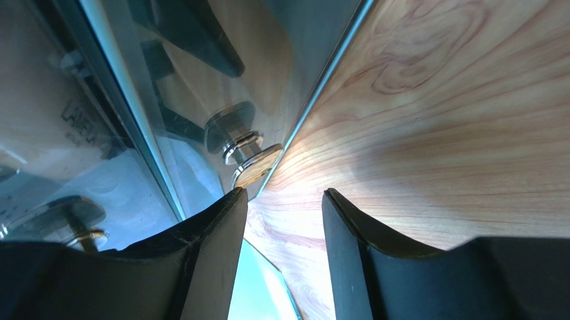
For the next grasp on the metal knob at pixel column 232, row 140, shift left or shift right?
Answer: Left.
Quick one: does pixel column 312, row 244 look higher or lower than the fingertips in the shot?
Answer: Lower.
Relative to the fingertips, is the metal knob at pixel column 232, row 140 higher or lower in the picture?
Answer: Higher.
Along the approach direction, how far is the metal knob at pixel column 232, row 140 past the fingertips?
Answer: Around 7 millimetres.
